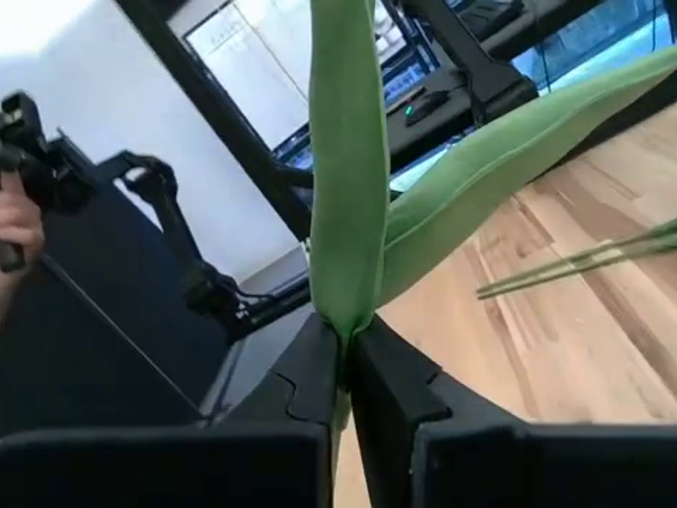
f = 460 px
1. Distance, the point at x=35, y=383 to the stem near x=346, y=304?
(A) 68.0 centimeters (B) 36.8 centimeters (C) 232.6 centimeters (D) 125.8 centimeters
C
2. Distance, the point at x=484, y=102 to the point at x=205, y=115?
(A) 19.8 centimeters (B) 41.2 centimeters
B
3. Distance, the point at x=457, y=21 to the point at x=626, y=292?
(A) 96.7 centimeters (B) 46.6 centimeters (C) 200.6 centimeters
B
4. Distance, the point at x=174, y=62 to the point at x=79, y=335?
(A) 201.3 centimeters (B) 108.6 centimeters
A
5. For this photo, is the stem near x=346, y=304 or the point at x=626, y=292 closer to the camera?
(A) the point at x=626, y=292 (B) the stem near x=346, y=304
B
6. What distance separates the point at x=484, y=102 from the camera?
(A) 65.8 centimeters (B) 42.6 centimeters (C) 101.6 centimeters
A
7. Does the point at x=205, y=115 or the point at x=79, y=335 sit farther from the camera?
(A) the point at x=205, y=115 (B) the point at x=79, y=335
B
